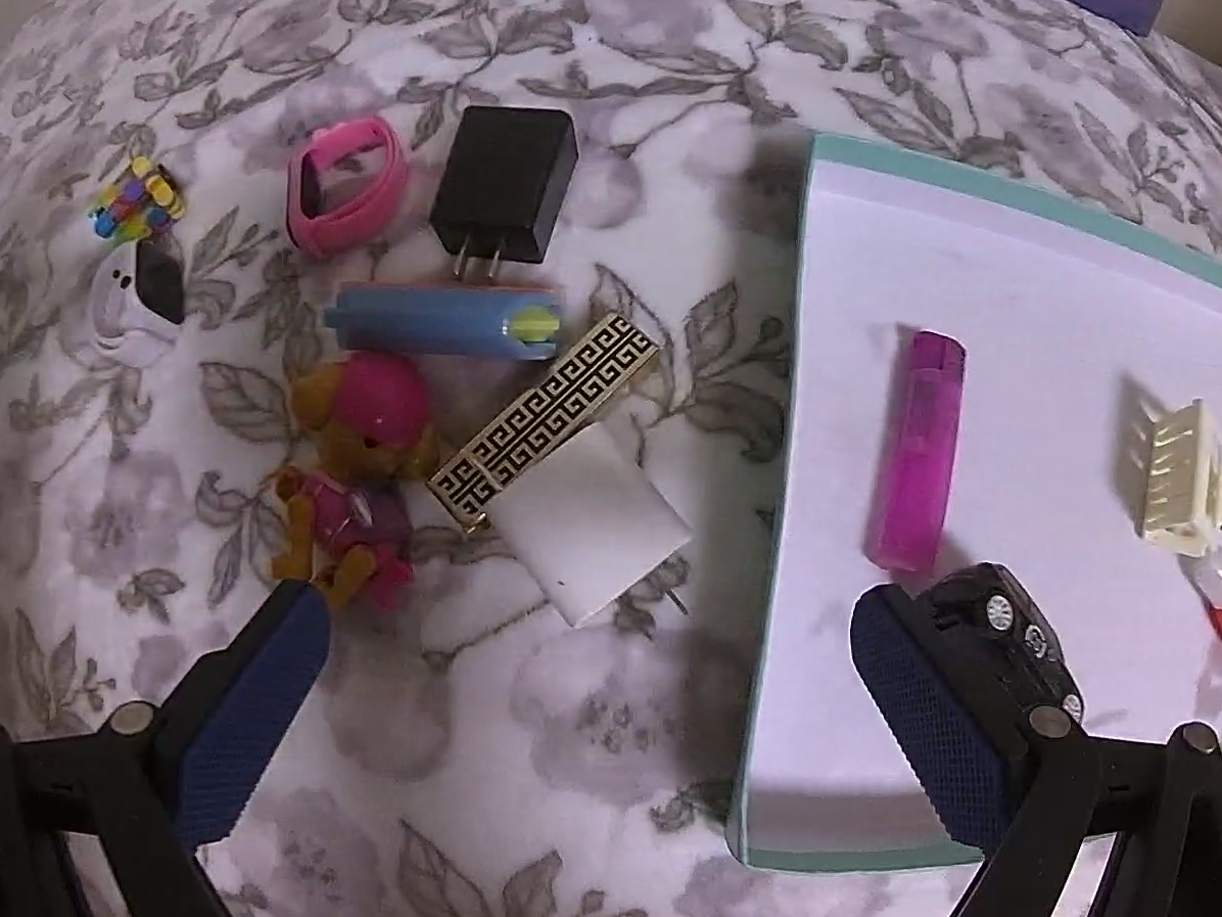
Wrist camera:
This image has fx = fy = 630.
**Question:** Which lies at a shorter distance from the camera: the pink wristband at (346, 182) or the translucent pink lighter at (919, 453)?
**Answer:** the translucent pink lighter

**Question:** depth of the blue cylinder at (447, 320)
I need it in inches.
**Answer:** 7.0 inches

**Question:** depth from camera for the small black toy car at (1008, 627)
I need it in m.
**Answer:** 0.136 meters

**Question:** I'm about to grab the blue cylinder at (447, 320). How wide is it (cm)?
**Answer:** 2.1 centimeters

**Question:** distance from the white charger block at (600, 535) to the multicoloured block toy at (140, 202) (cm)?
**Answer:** 25.0 centimeters

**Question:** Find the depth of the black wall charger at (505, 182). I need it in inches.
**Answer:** 8.1 inches

